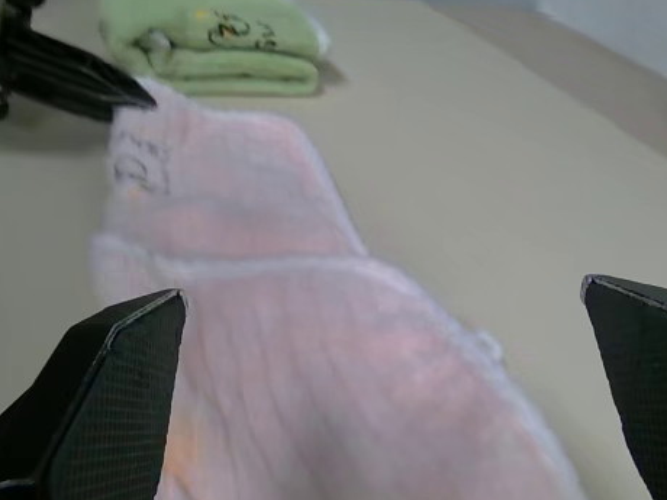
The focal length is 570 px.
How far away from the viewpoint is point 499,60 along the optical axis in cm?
59.9

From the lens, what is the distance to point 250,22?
429mm

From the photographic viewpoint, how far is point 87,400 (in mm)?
64

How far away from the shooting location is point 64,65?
11.79 inches

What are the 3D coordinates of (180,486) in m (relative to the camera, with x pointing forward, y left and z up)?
(0.175, 0.047, -0.073)

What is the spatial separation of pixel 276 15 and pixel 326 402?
1.154ft

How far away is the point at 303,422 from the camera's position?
186 millimetres

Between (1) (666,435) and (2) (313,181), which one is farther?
(2) (313,181)

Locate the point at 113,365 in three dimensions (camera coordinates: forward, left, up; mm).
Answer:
(71, 27, -15)

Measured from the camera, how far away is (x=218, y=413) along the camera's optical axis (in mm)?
189

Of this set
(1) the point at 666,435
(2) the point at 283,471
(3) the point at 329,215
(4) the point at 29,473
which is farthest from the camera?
(3) the point at 329,215

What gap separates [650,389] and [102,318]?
78 millimetres

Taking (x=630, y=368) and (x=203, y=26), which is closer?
(x=630, y=368)

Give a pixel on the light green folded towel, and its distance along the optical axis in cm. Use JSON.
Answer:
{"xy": [218, 29], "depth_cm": 40.8}

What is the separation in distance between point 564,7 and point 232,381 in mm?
748

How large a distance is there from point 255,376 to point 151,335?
11.5 cm

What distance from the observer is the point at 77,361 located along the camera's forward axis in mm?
69

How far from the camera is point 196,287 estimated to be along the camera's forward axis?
218 mm
